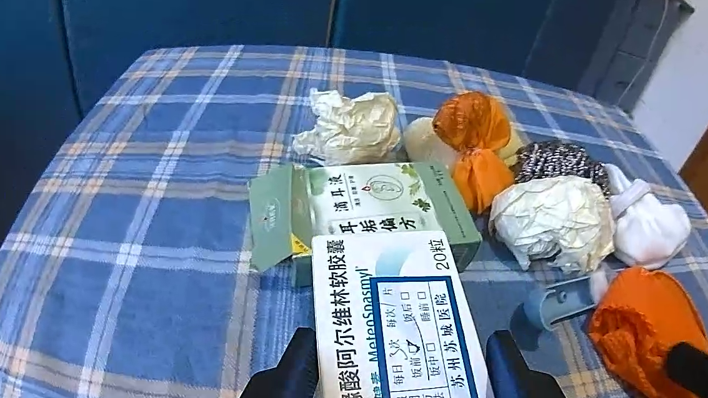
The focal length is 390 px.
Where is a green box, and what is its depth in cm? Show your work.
Pixel: (295, 203)
Endpoints: (250, 227), (471, 217)
Size in pixels = sqrt((471 - 250)^2 + (227 - 217)^2) = 221 px
Actual size ≈ 10.2 cm
Depth = focal length * actual size / size in pixels = 390 * 10.2 / 221 = 18.0 cm
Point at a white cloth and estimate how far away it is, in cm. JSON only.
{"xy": [559, 217], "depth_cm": 17.8}
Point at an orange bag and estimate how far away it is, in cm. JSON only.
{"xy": [646, 313], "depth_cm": 15.8}
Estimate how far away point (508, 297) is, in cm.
18.8
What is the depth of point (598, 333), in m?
0.175
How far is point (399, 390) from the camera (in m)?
0.102
